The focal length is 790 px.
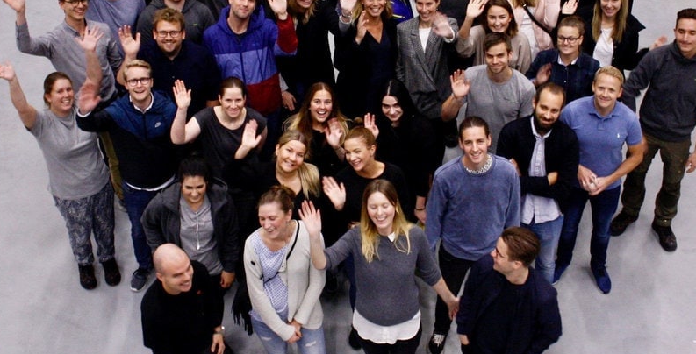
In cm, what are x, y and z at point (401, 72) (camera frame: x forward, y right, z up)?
(487, 33, 65)

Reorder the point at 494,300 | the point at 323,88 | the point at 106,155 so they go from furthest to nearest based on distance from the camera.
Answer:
the point at 106,155, the point at 323,88, the point at 494,300

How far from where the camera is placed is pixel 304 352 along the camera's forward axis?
12.9 ft

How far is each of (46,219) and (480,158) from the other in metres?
3.11

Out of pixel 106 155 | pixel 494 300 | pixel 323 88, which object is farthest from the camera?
pixel 106 155

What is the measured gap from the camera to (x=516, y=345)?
3.40 meters

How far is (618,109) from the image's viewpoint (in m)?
4.18

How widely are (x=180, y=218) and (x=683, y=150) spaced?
2957mm

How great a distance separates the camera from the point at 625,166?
4.26 m

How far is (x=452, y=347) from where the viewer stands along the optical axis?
441 cm

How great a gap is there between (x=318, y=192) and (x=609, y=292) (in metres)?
1.94

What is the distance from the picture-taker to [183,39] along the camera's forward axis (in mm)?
4620

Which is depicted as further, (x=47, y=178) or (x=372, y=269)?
(x=47, y=178)

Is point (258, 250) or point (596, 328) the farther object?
point (596, 328)

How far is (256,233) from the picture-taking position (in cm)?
361

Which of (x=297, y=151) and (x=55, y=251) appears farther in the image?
(x=55, y=251)

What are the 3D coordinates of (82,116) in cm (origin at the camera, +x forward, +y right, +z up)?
(422, -142, 32)

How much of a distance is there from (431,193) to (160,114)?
1.56 metres

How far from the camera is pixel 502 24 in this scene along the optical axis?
4593mm

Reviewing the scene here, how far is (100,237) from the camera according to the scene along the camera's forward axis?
4762 mm

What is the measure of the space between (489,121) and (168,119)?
1791 millimetres

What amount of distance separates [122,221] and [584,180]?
3001 millimetres

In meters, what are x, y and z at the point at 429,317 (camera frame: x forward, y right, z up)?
(4.60, 0.48, -0.82)
